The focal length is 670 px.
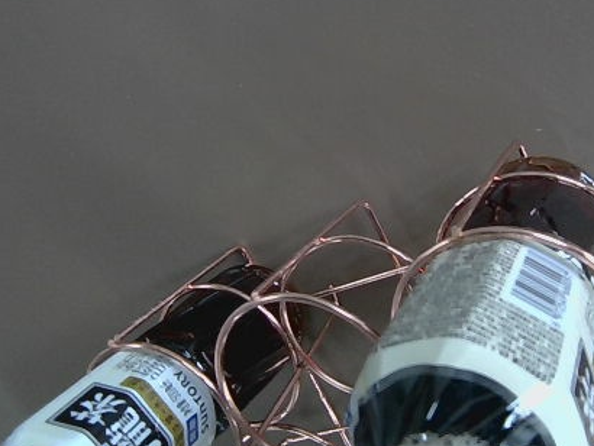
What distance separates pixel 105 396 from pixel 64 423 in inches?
0.73

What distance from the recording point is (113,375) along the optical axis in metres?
0.29

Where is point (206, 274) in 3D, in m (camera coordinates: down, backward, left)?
(0.031, -0.417, 0.054)

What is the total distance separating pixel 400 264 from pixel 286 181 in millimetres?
78

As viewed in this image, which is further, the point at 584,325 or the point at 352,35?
the point at 352,35

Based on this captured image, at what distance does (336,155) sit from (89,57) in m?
0.15

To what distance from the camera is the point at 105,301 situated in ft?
1.49

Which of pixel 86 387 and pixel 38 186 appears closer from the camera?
pixel 86 387

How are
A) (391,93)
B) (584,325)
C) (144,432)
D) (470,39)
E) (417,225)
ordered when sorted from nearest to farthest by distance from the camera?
1. (584,325)
2. (144,432)
3. (470,39)
4. (391,93)
5. (417,225)

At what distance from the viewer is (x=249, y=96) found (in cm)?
35.5

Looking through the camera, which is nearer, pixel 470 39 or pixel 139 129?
pixel 470 39

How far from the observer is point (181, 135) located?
1.244 feet

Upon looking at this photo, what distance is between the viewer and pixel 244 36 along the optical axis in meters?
0.34

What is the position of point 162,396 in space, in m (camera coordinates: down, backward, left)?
(0.072, -0.289, 0.055)

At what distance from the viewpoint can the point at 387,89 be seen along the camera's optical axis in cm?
33.0

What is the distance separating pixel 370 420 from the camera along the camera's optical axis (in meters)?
0.17

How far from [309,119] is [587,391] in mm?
216

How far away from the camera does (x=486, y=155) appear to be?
1.079 feet

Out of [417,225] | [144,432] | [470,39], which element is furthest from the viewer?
[417,225]

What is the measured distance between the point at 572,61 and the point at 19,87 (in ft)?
1.00

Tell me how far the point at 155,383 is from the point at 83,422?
1.31 inches

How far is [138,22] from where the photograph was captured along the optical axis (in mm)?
357

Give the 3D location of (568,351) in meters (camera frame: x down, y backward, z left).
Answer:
(0.035, -0.177, -0.073)
